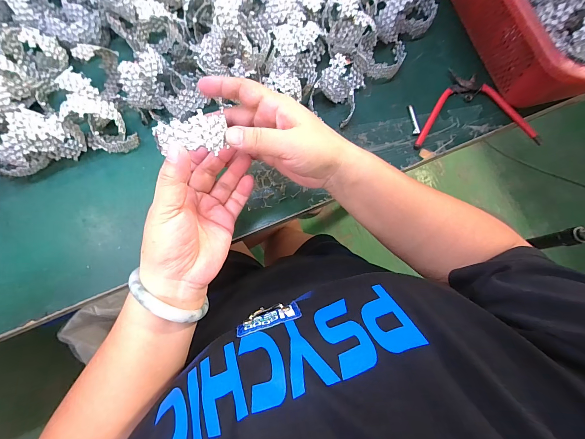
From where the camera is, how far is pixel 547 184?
1085 mm

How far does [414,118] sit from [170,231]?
1.086 feet

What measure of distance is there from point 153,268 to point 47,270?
19.4cm

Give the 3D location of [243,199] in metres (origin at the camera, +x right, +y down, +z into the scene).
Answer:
(-0.047, -0.020, 0.279)

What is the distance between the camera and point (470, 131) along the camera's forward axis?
14.87 inches

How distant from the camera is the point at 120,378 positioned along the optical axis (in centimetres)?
22.1

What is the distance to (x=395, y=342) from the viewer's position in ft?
0.61

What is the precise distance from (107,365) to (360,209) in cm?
25.1

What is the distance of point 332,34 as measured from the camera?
0.37 metres

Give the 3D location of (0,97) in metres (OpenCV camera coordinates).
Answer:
(-0.307, -0.128, 0.303)

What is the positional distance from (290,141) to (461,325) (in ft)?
0.57

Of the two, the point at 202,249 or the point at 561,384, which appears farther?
the point at 202,249

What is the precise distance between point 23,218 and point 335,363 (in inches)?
14.89

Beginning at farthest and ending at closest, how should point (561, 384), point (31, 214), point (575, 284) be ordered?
point (31, 214)
point (575, 284)
point (561, 384)

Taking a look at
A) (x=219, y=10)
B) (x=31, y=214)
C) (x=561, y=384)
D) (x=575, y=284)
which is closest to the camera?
(x=561, y=384)

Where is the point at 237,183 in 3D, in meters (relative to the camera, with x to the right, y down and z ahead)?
(-0.053, -0.035, 0.276)

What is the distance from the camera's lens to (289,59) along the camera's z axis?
1.122 feet

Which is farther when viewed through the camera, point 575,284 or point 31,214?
point 31,214

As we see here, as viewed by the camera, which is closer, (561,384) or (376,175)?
(561,384)

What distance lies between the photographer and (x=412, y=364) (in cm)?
17.4

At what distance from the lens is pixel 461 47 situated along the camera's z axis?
0.41 meters

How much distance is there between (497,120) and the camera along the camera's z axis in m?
0.38

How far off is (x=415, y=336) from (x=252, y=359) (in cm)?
11.1
